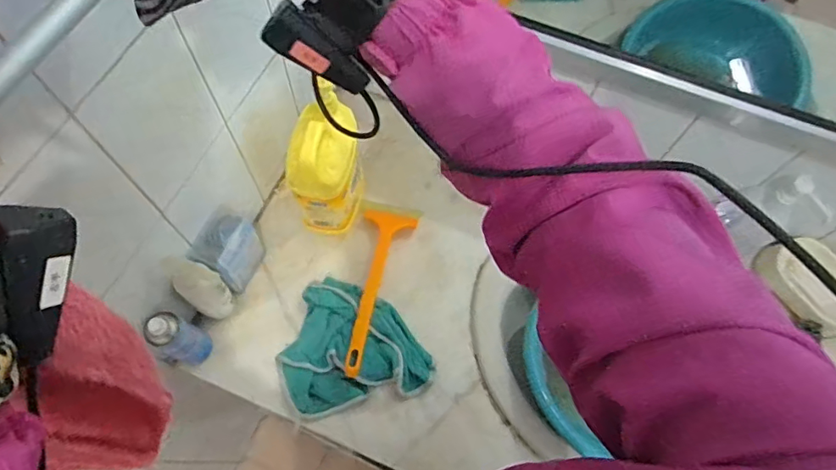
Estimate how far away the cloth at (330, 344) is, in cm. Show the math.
Edges: (275, 358), (433, 358)
True size ~ 24.2 cm
Size in pixels = 433 - 275 = 158 px
Focal length ~ 520 px
Distance from the camera = focal length * true size / size in pixels = 520 * 24.2 / 158 = 79.6 cm
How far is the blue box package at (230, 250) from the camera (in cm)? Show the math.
Edges: (247, 217), (213, 271)
True size ~ 9.7 cm
Size in pixels = sqrt((247 - 213)**2 + (271 - 217)**2) = 64 px
Distance from the camera = focal length * true size / size in pixels = 520 * 9.7 / 64 = 78.8 cm
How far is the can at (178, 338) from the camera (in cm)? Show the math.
Edges: (144, 323), (208, 357)
True size ~ 10.2 cm
Size in pixels = sqrt((208 - 144)**2 + (357 - 323)**2) = 72 px
Distance from the camera = focal length * true size / size in pixels = 520 * 10.2 / 72 = 73.7 cm
